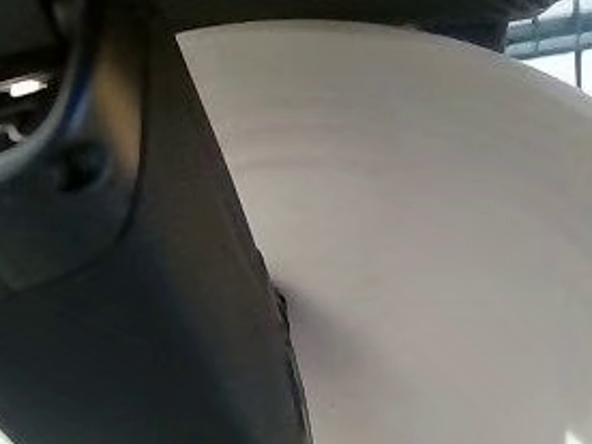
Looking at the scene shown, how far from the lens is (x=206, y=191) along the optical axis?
0.219 feet

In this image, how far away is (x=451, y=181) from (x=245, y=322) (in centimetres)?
5.6

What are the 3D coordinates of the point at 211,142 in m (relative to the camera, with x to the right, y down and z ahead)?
(-0.009, -0.008, 0.070)

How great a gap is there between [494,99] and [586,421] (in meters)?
0.068

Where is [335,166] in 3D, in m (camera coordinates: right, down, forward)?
(0.007, -0.010, 0.120)

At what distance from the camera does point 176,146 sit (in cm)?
6.1

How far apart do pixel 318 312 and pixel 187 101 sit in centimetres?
7.6

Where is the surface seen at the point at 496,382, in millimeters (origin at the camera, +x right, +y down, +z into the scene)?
(40, 32, 128)

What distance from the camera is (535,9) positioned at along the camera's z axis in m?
0.085

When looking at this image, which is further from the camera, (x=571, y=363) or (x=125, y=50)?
(x=571, y=363)

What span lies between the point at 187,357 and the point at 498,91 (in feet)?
0.201

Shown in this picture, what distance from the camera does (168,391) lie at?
0.231ft

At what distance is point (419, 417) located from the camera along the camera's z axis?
13.4 centimetres

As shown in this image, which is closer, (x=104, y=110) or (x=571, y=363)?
(x=104, y=110)

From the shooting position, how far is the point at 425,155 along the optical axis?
0.114 metres

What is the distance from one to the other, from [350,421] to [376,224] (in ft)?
0.143

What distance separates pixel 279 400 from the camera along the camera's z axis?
0.085 m

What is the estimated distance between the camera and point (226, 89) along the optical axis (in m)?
0.109

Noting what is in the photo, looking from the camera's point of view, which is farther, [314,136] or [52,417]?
[314,136]

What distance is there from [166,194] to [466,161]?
0.067 meters

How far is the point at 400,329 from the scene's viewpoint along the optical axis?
0.425 feet
